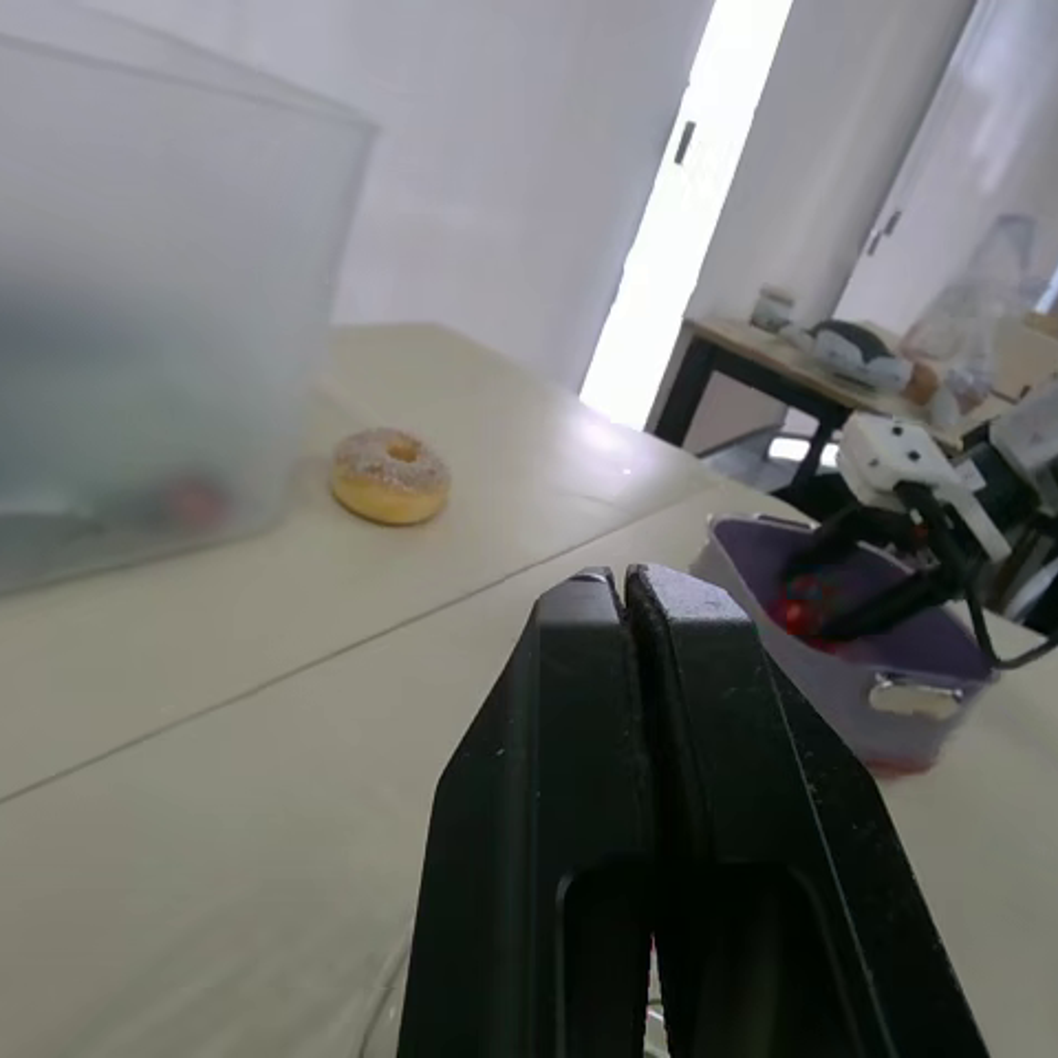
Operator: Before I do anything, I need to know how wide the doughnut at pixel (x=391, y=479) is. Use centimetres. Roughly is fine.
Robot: 7 cm
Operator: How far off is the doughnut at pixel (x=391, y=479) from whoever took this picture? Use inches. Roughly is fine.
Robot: 21 in
